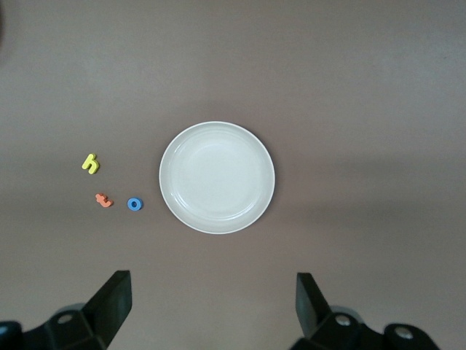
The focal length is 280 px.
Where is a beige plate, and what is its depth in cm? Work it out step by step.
Location: (218, 178)
Edge pixels: (159, 177), (274, 177)
Apparent span = 274 - 159 = 115 px
Actual span ≈ 19.9 cm
Depth = focal length × actual span / apparent span = 280 × 19.9 / 115 = 48.5 cm
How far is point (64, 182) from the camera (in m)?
0.529
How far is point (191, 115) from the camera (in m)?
0.483
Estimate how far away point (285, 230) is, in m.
0.523
